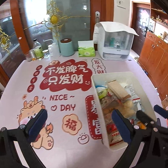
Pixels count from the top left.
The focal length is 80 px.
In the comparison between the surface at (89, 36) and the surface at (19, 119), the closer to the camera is the surface at (19, 119).
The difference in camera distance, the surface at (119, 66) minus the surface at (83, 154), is thirty-three centimetres.
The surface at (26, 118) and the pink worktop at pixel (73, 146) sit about twenty-six centimetres from each other.
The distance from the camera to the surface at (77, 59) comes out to fifty-nine centimetres.
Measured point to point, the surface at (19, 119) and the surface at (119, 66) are seventy-three centimetres apart.
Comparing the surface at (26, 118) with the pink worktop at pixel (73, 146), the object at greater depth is the surface at (26, 118).
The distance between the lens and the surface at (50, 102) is thirty-five centimetres.
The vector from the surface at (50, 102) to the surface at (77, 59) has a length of thirty-eight centimetres.
